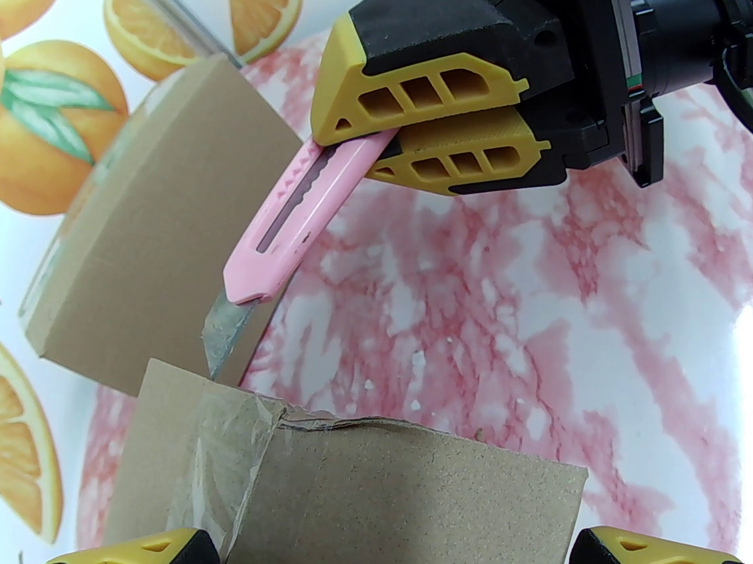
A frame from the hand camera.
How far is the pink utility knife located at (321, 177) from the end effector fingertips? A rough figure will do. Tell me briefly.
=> The distance separating the pink utility knife located at (321, 177) from the fingertips is 9 centimeters.
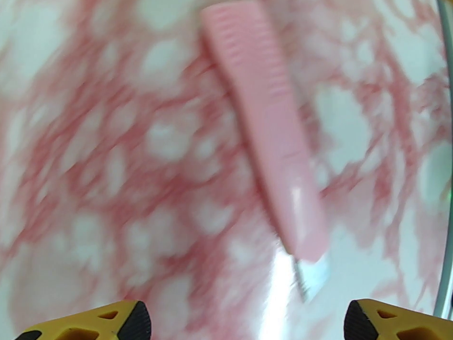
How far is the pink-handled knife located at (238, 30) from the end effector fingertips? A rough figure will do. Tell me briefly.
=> The distance separating the pink-handled knife located at (238, 30) from the fingertips is 14 centimeters.
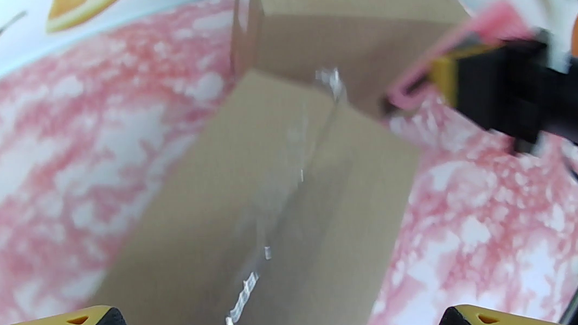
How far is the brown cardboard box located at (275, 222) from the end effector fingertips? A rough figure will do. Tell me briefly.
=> The distance separating the brown cardboard box located at (275, 222) from the fingertips is 10 centimeters.
